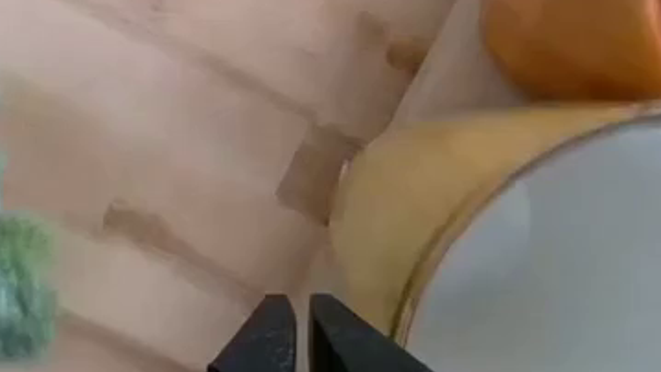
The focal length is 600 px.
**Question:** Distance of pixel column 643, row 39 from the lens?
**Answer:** About 131 mm.

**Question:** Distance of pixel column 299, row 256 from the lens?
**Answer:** About 272 mm.

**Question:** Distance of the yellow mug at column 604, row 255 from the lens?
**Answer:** About 115 mm.

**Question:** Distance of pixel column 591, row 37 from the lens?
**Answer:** About 150 mm.

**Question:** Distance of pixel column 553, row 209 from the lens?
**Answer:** About 114 mm.

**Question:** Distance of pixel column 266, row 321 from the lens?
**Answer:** About 90 mm.

